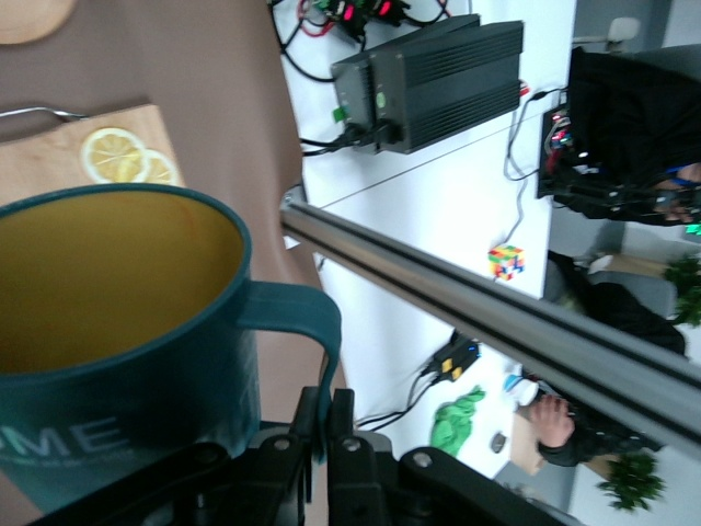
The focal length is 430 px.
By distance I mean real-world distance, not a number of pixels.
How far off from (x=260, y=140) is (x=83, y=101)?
0.180 m

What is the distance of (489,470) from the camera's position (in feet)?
4.533

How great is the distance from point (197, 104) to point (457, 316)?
13.70 inches

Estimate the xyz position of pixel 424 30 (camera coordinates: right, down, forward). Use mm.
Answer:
(100, -336, 597)

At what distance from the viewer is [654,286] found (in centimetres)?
174.7

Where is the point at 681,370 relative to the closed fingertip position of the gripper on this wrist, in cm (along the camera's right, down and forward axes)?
(20.2, -0.2, 8.2)

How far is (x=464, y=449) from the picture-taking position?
1.204m

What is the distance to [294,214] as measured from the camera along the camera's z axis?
539 millimetres

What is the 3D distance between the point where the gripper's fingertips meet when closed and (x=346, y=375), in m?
0.630

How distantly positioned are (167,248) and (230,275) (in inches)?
1.23

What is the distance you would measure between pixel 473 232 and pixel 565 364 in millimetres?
633

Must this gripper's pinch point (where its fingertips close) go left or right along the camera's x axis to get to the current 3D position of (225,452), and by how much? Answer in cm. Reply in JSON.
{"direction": "left", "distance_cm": 2.4}

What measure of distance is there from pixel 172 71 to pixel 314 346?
1.418 feet

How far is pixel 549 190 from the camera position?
3.227ft

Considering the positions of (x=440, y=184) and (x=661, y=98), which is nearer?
(x=440, y=184)

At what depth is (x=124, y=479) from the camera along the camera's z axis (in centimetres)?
10.3

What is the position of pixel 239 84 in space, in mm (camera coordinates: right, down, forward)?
(-129, -205, 475)

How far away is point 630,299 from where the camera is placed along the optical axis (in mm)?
1491

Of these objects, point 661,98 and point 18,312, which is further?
point 661,98

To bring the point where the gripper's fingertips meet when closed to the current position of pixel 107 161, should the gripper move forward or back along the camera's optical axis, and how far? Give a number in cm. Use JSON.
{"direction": "forward", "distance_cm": 23.9}

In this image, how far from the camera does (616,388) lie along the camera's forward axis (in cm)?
25.8

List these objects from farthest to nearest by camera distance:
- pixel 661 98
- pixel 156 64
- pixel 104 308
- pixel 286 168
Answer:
1. pixel 661 98
2. pixel 286 168
3. pixel 156 64
4. pixel 104 308

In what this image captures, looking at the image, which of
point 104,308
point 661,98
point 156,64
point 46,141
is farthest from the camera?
point 661,98

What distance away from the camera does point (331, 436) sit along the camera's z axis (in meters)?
0.127

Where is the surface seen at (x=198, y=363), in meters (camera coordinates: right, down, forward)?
(-0.038, 0.024, 0.105)

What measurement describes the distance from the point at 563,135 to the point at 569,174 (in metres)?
0.089
